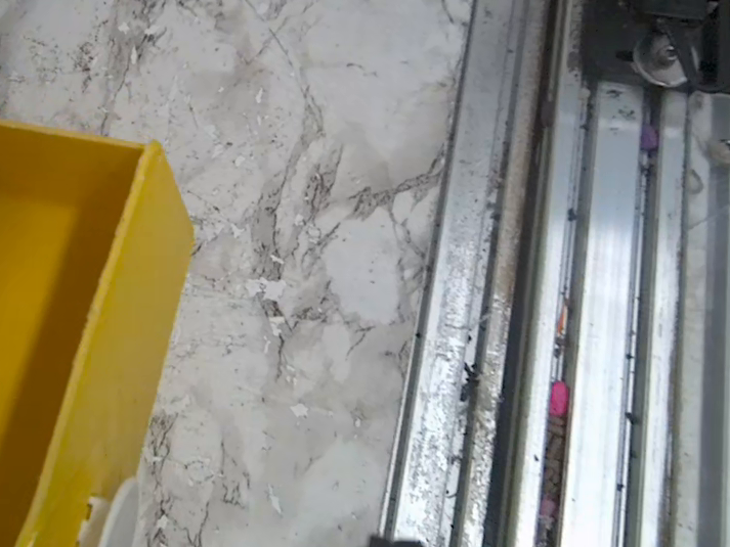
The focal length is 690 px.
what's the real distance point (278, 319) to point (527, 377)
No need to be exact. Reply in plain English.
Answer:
Close to 12 cm.
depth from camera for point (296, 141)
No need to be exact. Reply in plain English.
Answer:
Estimated at 40 cm.
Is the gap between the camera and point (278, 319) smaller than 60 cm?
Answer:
yes
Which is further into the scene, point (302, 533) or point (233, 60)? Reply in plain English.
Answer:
point (233, 60)
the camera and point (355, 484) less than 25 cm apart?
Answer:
no
